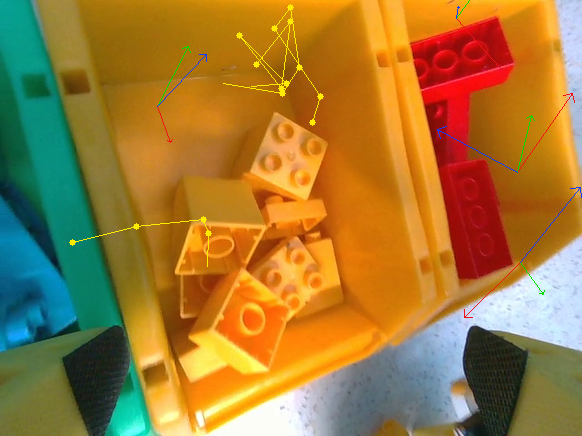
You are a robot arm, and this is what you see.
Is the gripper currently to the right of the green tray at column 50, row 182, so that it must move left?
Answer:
Yes.
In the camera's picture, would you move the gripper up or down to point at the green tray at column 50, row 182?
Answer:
Camera frame says up.
